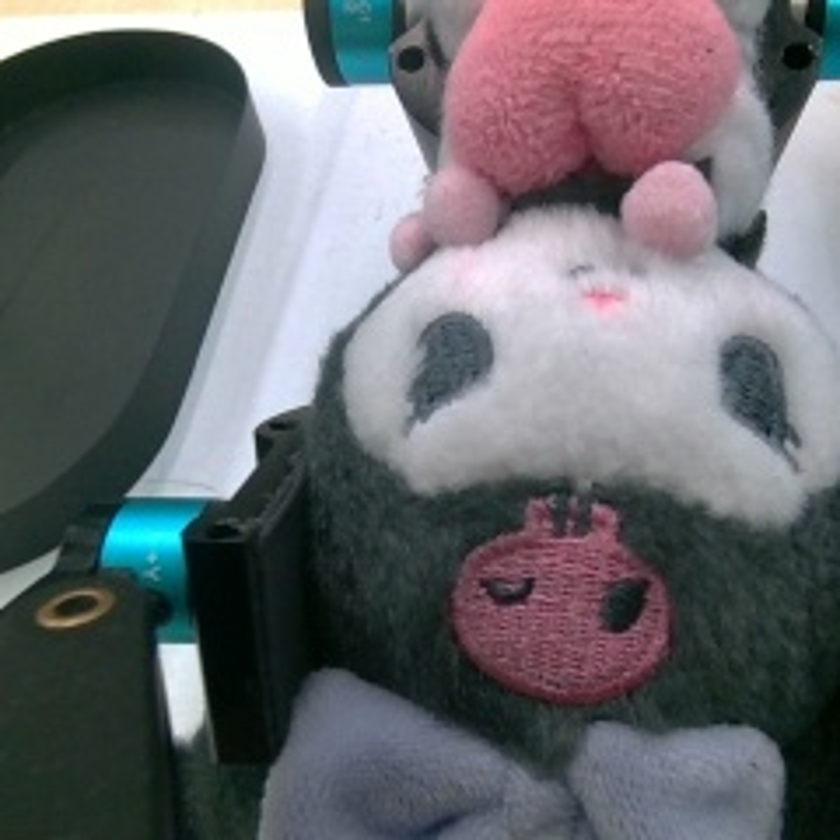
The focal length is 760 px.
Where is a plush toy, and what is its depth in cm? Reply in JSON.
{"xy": [600, 92], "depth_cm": 6.6}
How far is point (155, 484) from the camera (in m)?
0.276
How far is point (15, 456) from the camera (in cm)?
28.4
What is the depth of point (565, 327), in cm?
6.1
